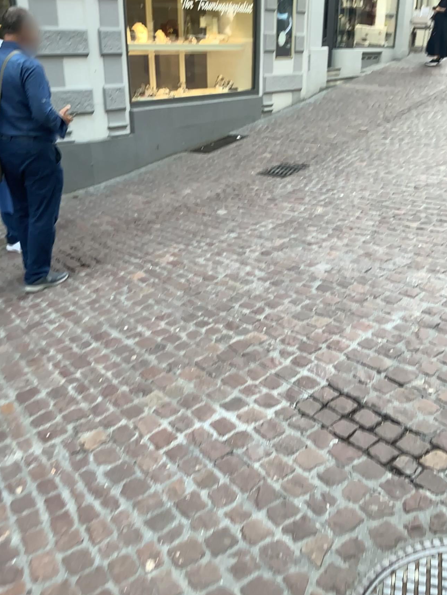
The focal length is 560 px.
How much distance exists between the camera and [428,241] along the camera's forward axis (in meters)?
3.74

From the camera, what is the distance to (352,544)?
165cm

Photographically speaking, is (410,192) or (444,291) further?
(410,192)

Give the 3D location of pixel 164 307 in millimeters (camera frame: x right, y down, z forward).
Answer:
(-352, 57, 3310)

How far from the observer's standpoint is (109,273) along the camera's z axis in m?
3.96

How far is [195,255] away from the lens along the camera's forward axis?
159 inches

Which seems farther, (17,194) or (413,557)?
(17,194)

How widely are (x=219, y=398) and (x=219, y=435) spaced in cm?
24

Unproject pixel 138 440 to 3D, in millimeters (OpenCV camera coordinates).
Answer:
(-336, 564, 2194)

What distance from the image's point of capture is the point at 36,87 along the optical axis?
3.29 m

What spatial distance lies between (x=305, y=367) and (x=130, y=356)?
89 centimetres

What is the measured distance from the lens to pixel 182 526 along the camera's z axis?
177 centimetres

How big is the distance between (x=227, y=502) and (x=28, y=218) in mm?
2493

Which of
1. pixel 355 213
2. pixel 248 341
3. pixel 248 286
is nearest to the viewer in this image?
pixel 248 341

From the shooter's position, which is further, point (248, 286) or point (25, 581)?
point (248, 286)

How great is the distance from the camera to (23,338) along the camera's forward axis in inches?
125

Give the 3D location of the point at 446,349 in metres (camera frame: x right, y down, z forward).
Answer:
(1.00, 0.23, 2.51)

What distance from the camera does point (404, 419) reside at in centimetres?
212

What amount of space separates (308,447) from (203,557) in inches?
23.0

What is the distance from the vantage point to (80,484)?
2.00m

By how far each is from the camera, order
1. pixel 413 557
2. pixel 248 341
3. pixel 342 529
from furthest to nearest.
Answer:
pixel 248 341 → pixel 342 529 → pixel 413 557

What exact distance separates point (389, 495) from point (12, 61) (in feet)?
9.93

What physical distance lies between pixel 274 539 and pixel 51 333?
1956 mm
